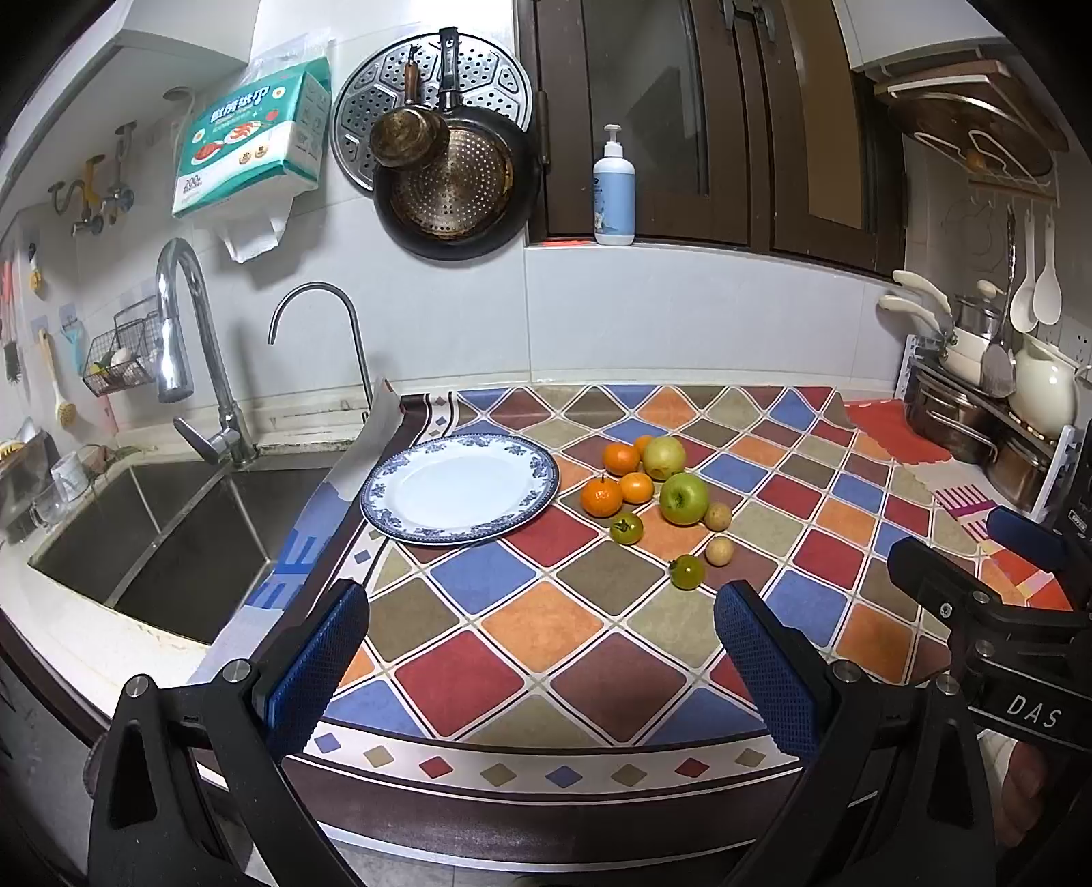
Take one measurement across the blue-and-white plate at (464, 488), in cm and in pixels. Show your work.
Actual span ~ 21.6 cm
Opposite edges: (362, 509), (557, 469)
Span in the image = sqrt((557 - 362)**2 + (509 - 469)**2) = 199 px
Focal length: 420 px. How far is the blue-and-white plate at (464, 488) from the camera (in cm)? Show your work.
Distance = focal length * actual span / span in the image = 420 * 21.6 / 199 = 45.6 cm
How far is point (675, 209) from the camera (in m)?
0.548
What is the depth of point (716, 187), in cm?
52.3
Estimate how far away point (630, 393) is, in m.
0.602
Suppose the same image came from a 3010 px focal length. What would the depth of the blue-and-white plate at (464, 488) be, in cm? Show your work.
Distance = focal length * actual span / span in the image = 3010 * 21.6 / 199 = 326.7 cm
